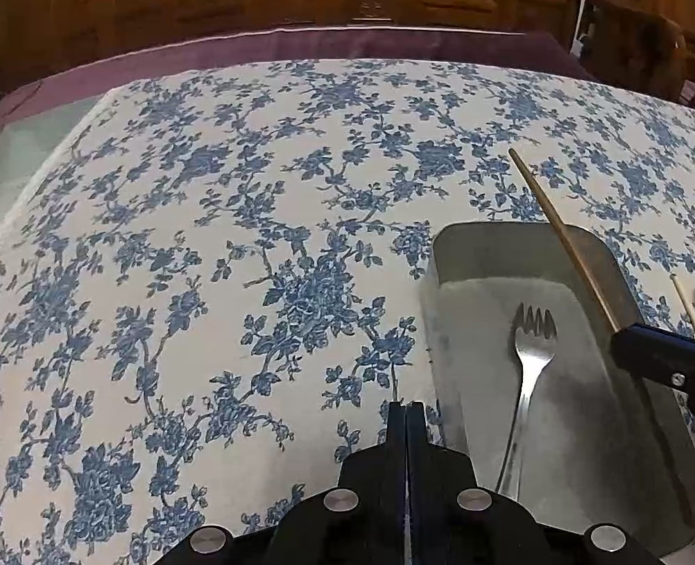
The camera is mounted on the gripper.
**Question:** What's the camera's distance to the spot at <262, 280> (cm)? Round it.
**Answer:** roughly 30 cm

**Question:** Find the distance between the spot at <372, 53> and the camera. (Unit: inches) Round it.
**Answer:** roughly 34 in

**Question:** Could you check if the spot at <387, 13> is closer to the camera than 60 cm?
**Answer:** no

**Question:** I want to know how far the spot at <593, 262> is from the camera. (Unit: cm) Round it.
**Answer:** roughly 25 cm

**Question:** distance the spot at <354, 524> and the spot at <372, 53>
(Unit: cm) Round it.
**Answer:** roughly 98 cm

